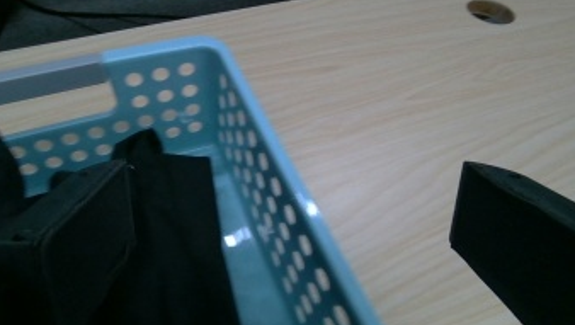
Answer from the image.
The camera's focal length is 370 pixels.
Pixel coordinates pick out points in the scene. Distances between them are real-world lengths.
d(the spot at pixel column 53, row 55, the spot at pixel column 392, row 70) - 302 mm
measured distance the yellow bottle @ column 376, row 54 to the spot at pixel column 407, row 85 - no yellow bottle in view
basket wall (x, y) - column 264, row 201
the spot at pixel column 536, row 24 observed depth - 406 mm
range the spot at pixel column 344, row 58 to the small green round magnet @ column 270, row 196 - can't see any small green round magnet
